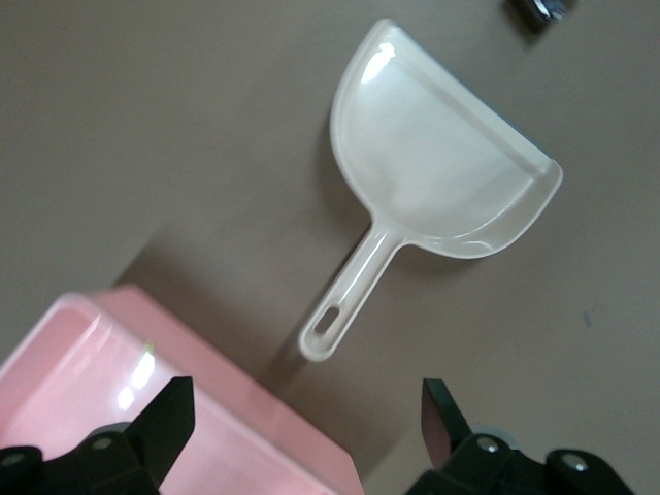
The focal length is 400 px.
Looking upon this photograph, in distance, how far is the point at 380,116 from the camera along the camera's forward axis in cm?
39.4

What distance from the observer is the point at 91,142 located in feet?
1.23

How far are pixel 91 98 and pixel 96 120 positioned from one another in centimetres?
2.0

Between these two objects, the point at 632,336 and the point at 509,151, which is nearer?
the point at 509,151

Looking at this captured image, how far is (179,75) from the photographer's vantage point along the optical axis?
0.38 m

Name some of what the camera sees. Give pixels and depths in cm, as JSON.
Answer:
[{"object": "dustpan", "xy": [439, 175], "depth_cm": 40.6}, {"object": "bin", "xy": [81, 351], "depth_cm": 39.2}]

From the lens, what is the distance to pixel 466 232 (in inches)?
16.33

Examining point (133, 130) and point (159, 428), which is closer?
point (159, 428)

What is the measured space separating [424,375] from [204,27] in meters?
0.41

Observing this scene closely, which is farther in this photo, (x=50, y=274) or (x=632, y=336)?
(x=632, y=336)

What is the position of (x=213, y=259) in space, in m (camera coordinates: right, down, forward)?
(-0.118, 0.007, 0.396)

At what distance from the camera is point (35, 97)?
36.7cm

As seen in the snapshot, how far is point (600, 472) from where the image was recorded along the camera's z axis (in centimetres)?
9.3

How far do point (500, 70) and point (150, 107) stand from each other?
34.9 cm

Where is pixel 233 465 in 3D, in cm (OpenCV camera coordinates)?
(-10.5, 22.5, 41.7)

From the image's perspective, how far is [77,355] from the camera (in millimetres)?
392

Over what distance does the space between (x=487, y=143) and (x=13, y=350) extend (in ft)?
1.68

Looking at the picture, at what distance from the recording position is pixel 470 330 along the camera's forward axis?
42.7 centimetres
